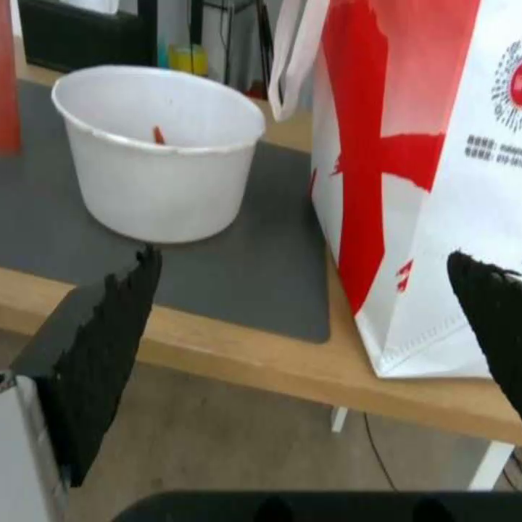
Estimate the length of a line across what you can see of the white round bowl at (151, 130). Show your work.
Real span ~ 22.1 cm
Endpoints: (120, 234), (170, 70)
Span in pixels = sqrt((170 - 120)**2 + (234 - 70)**2) = 171 px
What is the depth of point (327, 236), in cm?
37.6
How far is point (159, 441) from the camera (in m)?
1.09
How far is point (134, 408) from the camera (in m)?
1.15
